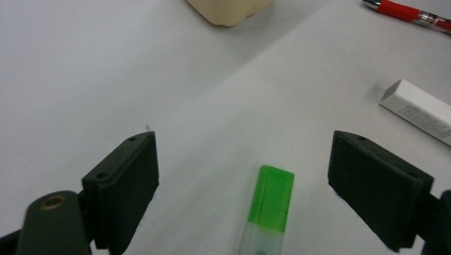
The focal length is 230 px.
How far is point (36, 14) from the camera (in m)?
0.20
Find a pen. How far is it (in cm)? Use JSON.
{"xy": [408, 14], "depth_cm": 23.0}
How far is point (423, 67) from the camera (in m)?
0.22
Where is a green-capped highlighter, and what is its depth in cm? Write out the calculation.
Pixel: (268, 214)
Edge pixels: (251, 209), (286, 218)
Apparent size = √((286 - 251)² + (218 - 209)²) = 36 px
True size ≈ 2.3 cm
Depth = focal length × true size / apparent size = 230 × 2.3 / 36 = 14.7 cm
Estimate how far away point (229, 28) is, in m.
0.21
